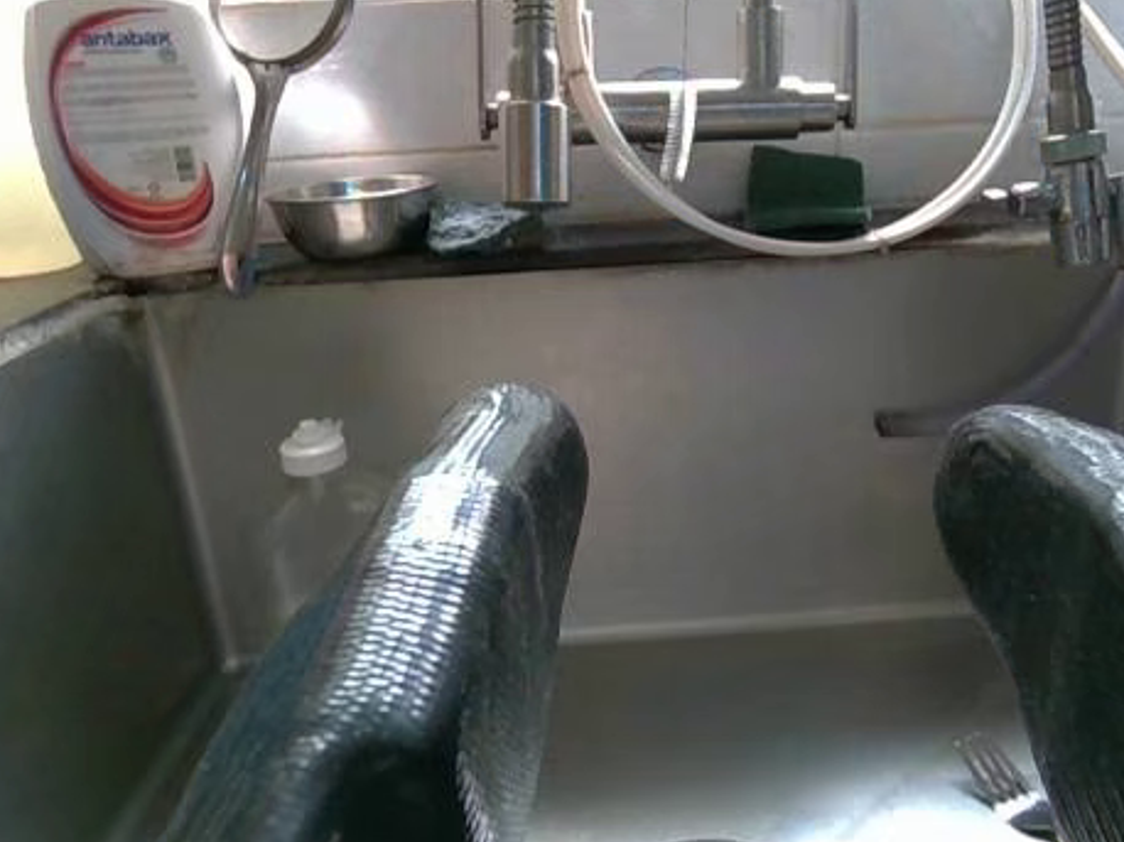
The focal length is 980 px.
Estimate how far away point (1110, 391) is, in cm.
52.9
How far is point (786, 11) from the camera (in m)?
0.49
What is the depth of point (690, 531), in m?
0.54
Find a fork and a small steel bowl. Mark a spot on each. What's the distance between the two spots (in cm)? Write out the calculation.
Fork: at (1000, 784), depth ≈ 44.7 cm
Small steel bowl: at (357, 217), depth ≈ 48.0 cm
Offset across the image ≈ 40.4 cm
Depth offset = 48.0 - 44.7 = 3.3 cm
Total distance = sqrt(offset across the image^2 + depth offset^2) = sqrt(40.4^2 + 3.3^2) = 40.5 cm
